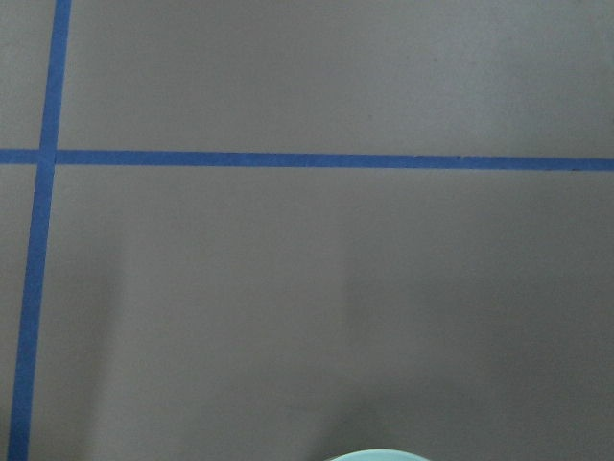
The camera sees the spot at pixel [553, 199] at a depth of 309 millimeters.
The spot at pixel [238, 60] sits 304 millimeters from the camera.
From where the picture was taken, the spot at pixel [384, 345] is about 270 millimeters away.
